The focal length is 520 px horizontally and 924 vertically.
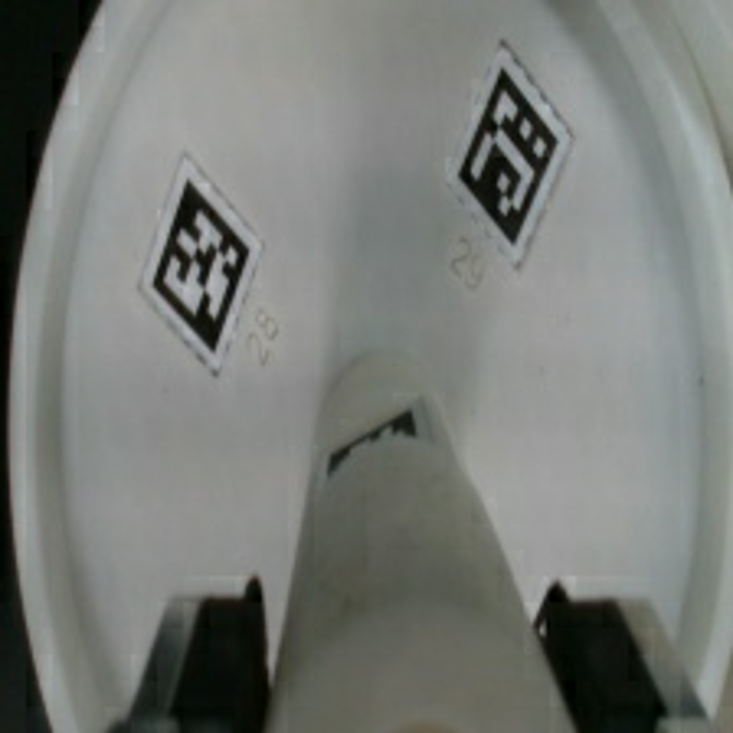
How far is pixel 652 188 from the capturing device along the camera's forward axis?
145 millimetres

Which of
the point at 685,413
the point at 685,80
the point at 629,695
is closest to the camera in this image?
the point at 629,695

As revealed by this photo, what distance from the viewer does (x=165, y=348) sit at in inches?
5.85

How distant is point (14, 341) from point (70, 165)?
0.03 metres

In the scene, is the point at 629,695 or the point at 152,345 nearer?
the point at 629,695

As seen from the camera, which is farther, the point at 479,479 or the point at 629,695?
the point at 479,479

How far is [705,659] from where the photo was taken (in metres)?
0.15

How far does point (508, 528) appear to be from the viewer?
0.514ft

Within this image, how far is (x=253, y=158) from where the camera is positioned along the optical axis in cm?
14.4

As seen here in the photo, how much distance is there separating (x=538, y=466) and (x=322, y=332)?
2.68 inches

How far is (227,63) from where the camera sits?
0.14 meters

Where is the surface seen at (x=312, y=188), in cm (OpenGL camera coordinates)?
(-1.7, 2.7, -14.5)

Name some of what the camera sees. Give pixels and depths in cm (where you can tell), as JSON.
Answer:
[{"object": "leg", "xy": [410, 541]}, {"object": "disc", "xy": [197, 459], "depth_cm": 15.2}]

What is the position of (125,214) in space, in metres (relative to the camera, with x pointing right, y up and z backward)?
(-0.068, 0.023, -0.144)

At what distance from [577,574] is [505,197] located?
0.07 metres

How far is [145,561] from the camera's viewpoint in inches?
6.10

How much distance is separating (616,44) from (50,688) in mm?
185

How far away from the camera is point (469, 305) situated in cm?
15.0
